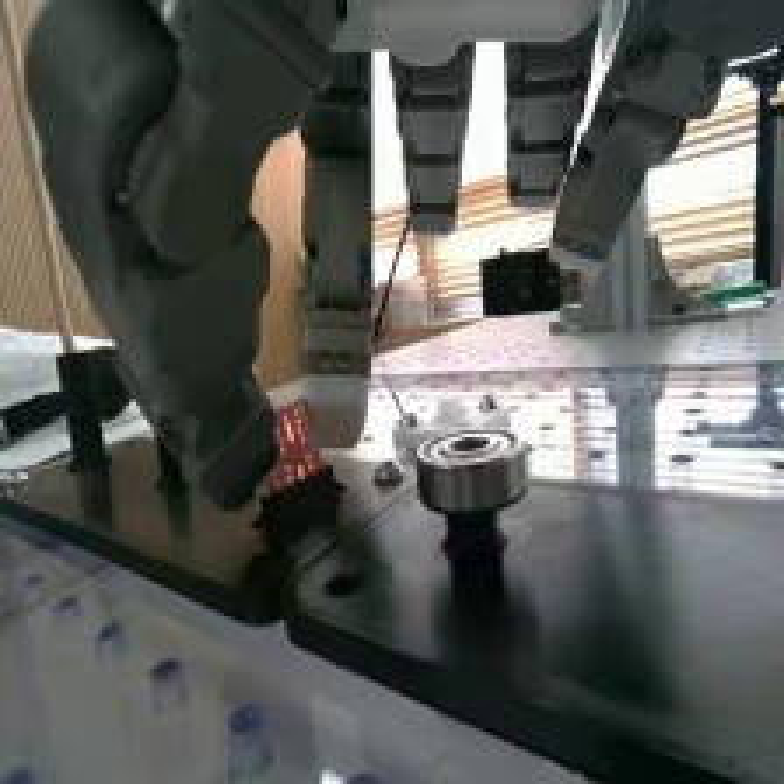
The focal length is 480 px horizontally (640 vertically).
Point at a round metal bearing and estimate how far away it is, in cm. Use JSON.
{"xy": [470, 470], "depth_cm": 9.5}
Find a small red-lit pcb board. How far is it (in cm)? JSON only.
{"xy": [299, 446], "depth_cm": 14.4}
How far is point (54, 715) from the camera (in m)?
0.088
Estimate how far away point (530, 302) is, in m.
2.516
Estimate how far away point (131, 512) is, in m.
0.159
